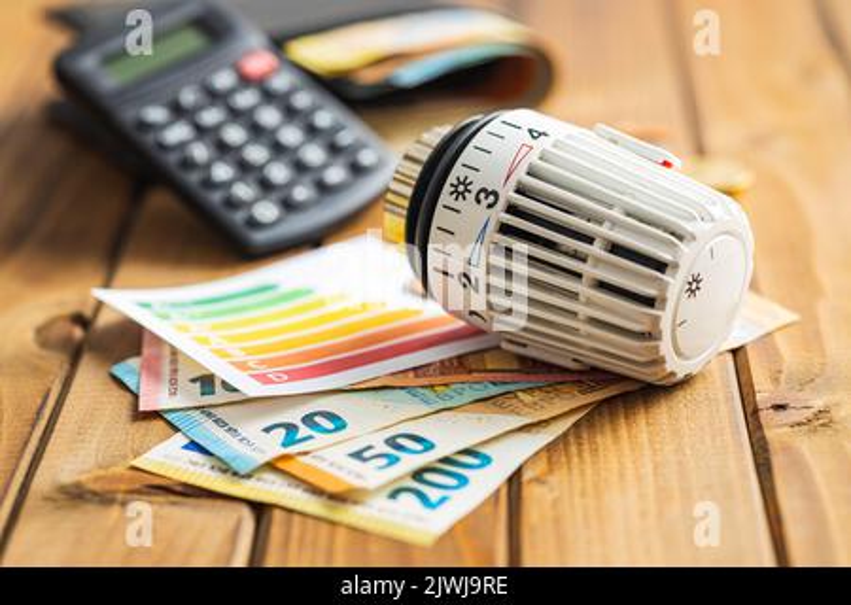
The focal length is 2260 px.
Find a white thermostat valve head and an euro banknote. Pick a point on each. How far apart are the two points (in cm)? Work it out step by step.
White thermostat valve head: pixel (573, 242), depth ~ 51.7 cm
Euro banknote: pixel (479, 422), depth ~ 52.5 cm
Gap across the image ~ 4.7 cm
Depth gap = 52.5 - 51.7 = 0.8 cm
Total distance = sqrt(gap across the image**2 + depth gap**2) = sqrt(4.7**2 + 0.8**2) = 4.8 cm
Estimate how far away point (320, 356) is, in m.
0.557
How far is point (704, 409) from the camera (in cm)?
53.2
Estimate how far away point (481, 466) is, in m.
0.512
